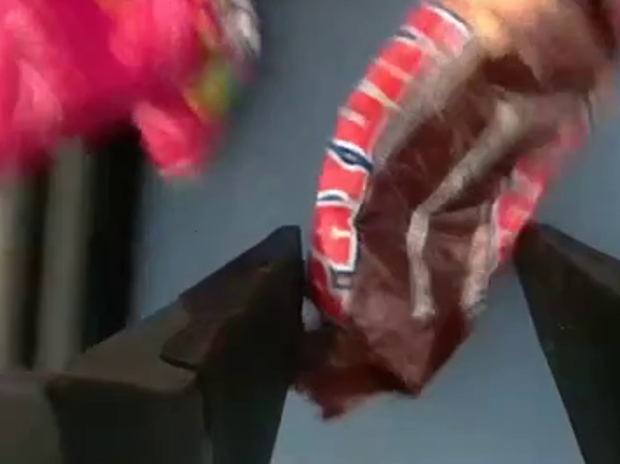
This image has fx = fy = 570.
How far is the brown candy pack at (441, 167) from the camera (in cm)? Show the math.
Physical size ≈ 3.6 cm
Opposite edges: (343, 108), (527, 219)
Size in the image = √((527 - 343)² + (219 - 108)²) = 215 px
Distance from the camera = focal length × physical size / size in the image = 570 × 3.6 / 215 = 9.5 cm
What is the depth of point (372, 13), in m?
0.116
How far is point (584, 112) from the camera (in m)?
0.093
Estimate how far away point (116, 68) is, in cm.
8.7
